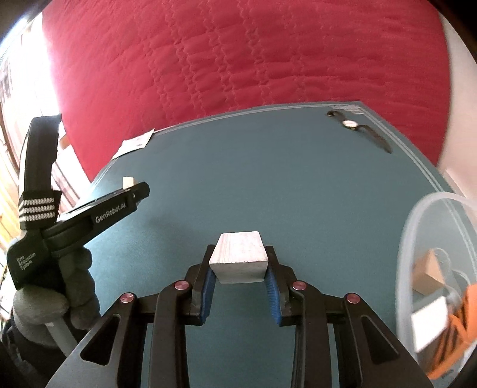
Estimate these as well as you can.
If this image were shown on a transparent display and viewed from its front, is the wristwatch to the left or right of the white-grey block at (238,257)? -> right
If the camera's view of one object were obstructed by the other after lining them up, which would be getting obstructed, the wristwatch or the white-grey block at (238,257)? -> the wristwatch
Would lifting the wristwatch straight up in the picture leave it on the right side of the image? -> yes
Which of the white-grey block at (238,257) or the wristwatch could the wrist camera touch with a longer straight move? -> the wristwatch
Starting a slow downward pan at the top of the picture, which would a viewer see before the other: the white-grey block at (238,257) or the wristwatch? -> the wristwatch
